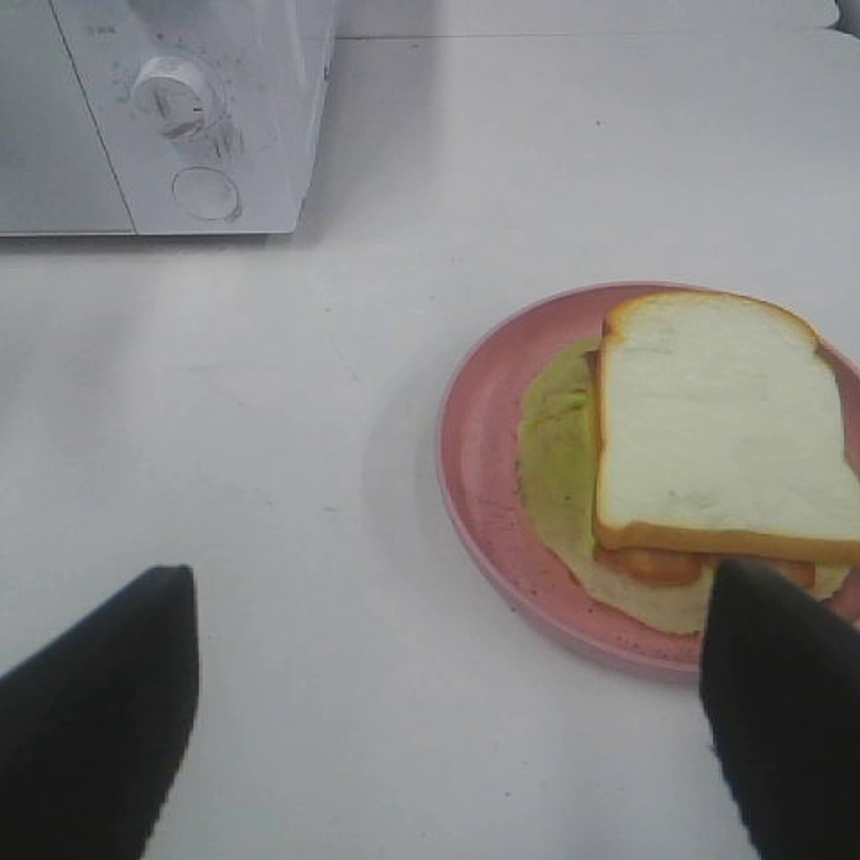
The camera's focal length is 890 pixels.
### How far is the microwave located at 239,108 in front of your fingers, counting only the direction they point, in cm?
37.9

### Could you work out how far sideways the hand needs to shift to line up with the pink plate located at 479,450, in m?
0.020 to the right

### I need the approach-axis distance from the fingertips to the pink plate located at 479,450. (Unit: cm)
29.1

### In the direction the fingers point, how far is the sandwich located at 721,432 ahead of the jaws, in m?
0.245

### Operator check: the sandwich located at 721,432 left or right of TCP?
right

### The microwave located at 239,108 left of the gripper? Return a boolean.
true

